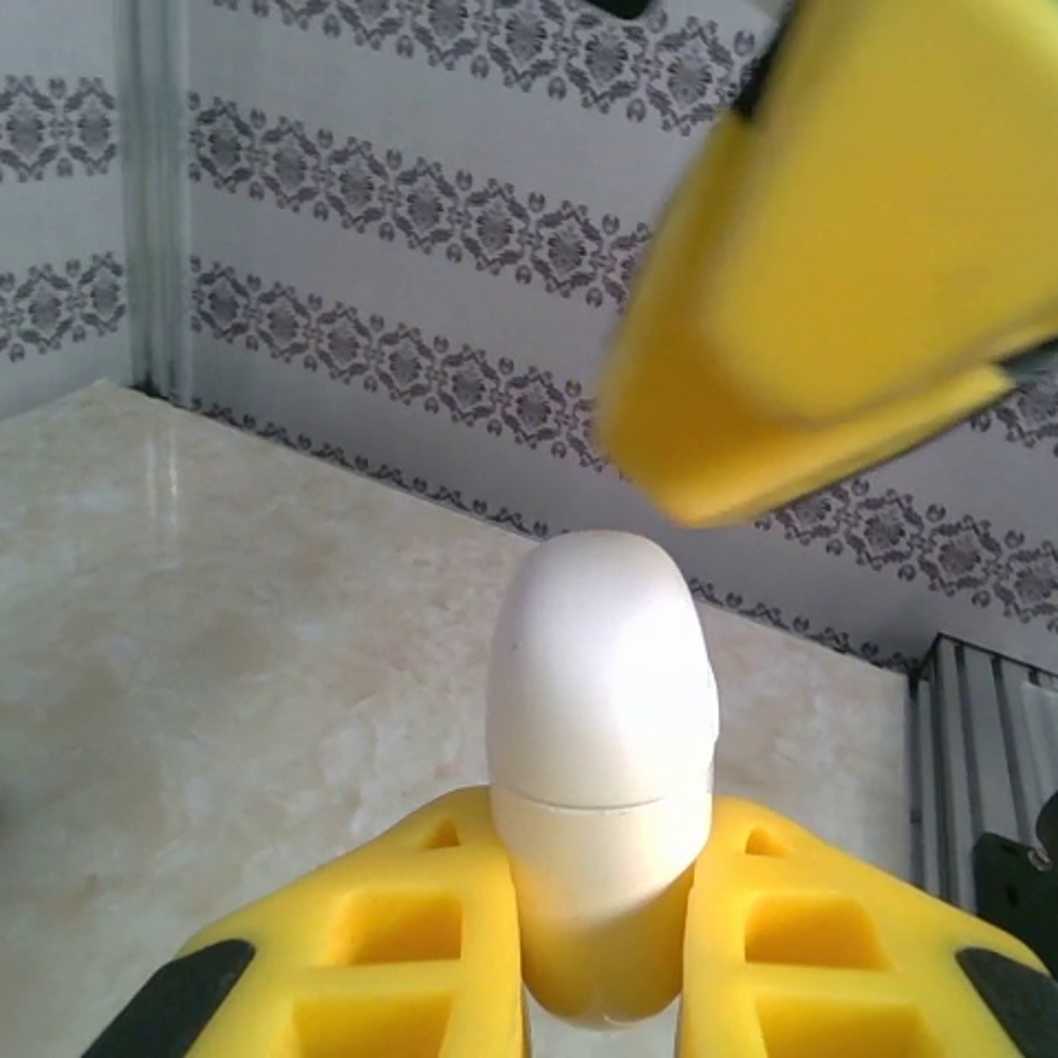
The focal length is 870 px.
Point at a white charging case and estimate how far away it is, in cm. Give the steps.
Position in the image: (600, 684)
Opposite edges: (492, 779), (710, 779)
Size in pixels = 710 - 492 = 218 px
Physical size ~ 1.9 cm
Distance = focal length * physical size / size in pixels = 870 * 1.9 / 218 = 7.6 cm
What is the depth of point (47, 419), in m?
0.675
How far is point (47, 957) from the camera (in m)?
0.342
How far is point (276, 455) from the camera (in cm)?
70.8
